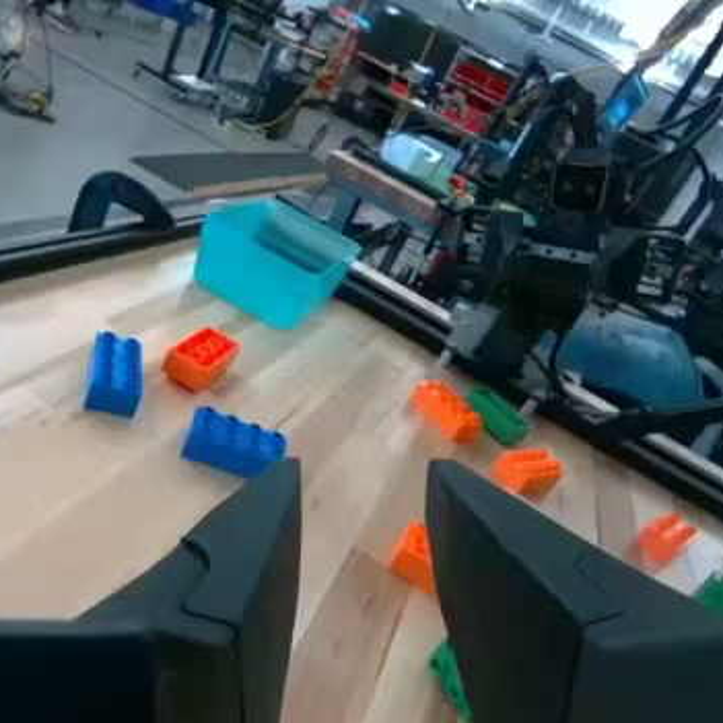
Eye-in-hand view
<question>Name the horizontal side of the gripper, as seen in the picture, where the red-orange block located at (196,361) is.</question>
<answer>left</answer>
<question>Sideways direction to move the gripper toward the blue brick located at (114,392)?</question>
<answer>left</answer>
